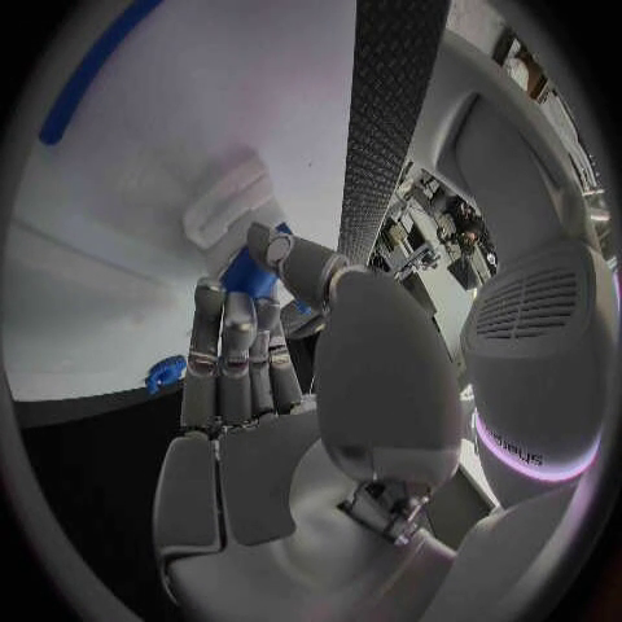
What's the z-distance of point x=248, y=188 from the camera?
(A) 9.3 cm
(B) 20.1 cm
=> (A) 9.3 cm
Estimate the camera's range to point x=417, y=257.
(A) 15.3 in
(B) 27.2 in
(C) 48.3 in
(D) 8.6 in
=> (C) 48.3 in
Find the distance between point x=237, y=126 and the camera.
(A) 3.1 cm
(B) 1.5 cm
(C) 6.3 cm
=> (C) 6.3 cm
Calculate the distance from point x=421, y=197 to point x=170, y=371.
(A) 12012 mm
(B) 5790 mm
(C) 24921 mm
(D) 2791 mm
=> (D) 2791 mm
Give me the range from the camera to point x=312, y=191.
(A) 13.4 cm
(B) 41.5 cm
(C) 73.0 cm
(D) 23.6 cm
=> (A) 13.4 cm
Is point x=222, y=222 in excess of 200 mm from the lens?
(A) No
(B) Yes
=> (A) No
